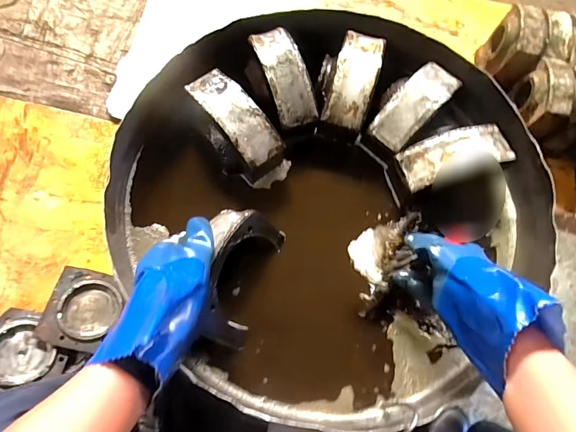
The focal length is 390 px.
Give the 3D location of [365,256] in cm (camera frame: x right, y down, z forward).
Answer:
(10.9, 5.8, 54.6)

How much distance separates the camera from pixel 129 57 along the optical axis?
1070mm

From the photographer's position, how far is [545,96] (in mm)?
921

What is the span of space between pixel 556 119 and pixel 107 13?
48.80 inches

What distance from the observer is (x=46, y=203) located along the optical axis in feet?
3.046

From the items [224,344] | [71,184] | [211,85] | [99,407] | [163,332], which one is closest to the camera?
[99,407]

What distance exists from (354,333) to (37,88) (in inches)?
41.67

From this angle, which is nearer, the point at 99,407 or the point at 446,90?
the point at 99,407

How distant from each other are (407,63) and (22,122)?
0.957 m

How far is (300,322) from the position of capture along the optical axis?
1.719 feet

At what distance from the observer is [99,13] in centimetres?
113.0

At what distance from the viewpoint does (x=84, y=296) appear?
81.4 centimetres

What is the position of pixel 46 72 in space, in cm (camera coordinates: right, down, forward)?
(-67.3, -39.9, 106.6)

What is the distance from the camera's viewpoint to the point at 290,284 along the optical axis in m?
0.535

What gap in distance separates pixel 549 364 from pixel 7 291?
3.282 ft

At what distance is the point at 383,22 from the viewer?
60.9cm

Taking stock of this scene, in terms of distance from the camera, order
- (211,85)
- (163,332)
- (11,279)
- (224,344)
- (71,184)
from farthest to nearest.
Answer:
(71,184) > (11,279) > (211,85) > (224,344) > (163,332)

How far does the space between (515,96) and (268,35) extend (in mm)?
771

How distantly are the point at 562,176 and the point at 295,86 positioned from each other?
0.858 metres

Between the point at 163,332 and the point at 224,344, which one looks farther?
the point at 224,344

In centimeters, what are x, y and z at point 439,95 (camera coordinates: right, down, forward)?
(22.1, -17.5, 57.2)

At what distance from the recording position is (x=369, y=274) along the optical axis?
527 millimetres

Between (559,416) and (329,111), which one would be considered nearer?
(559,416)
